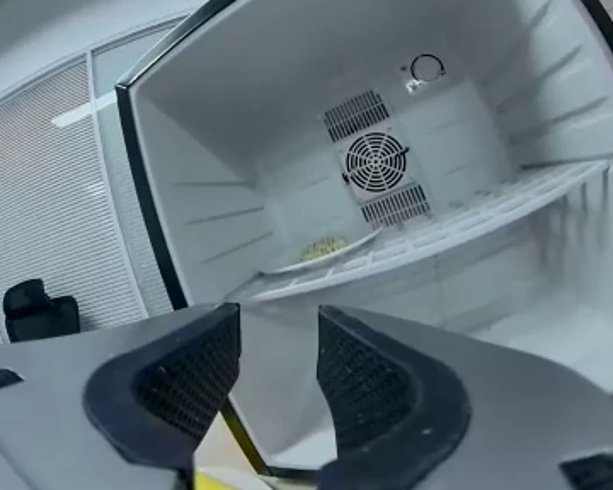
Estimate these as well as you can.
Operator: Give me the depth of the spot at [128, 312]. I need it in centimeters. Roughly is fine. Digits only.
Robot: 114
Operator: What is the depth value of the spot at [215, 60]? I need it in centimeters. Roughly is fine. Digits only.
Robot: 19
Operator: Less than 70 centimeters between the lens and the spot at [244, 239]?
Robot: Yes
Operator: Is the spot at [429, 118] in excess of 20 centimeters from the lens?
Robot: Yes
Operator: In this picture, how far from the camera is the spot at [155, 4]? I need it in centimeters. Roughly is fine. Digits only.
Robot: 101
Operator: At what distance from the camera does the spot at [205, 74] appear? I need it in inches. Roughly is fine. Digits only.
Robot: 8
